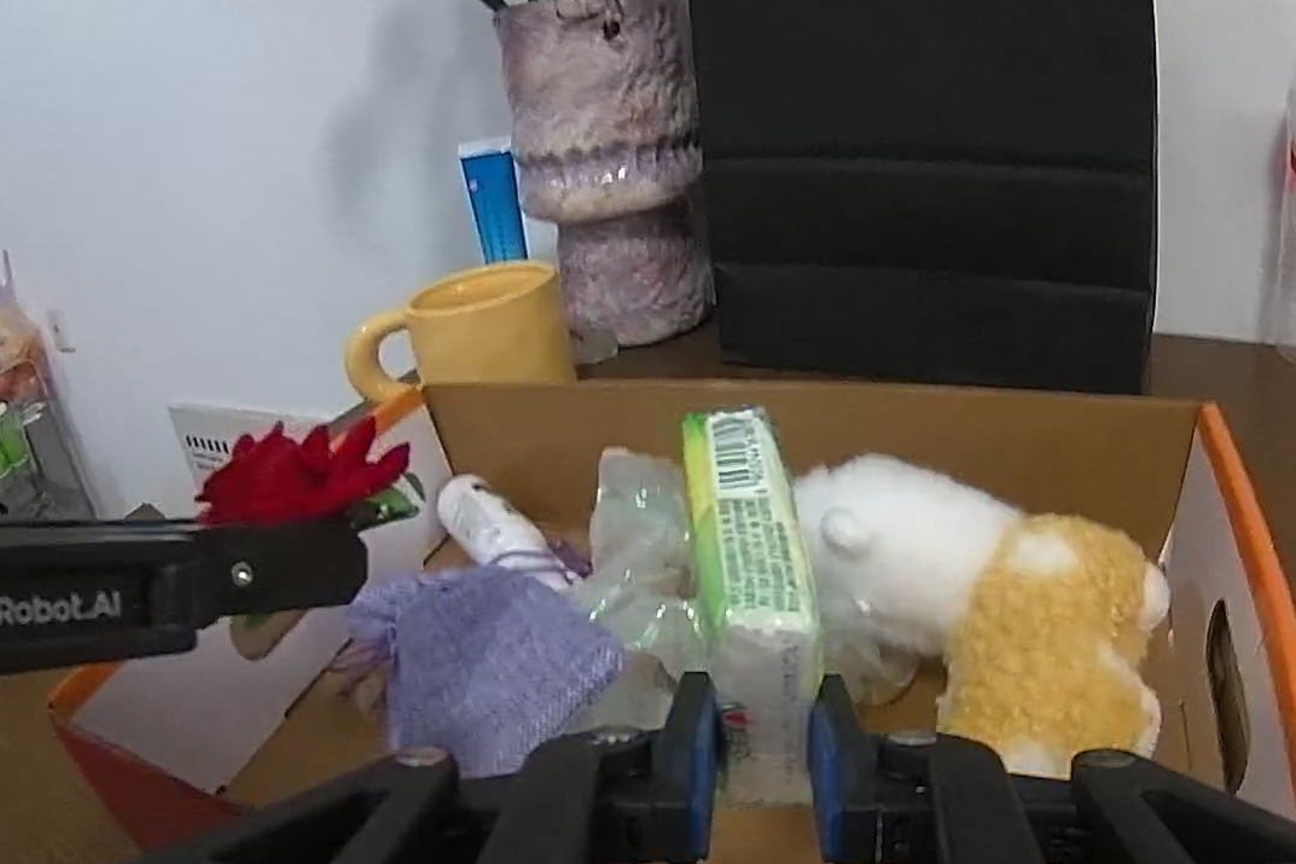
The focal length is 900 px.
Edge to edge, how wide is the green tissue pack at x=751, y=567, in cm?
1.6 centimetres
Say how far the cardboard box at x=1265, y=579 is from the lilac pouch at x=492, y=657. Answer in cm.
21.5 centimetres
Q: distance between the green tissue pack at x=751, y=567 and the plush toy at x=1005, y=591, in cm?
12.4 centimetres
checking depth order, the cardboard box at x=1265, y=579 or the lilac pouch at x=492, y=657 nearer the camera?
The cardboard box
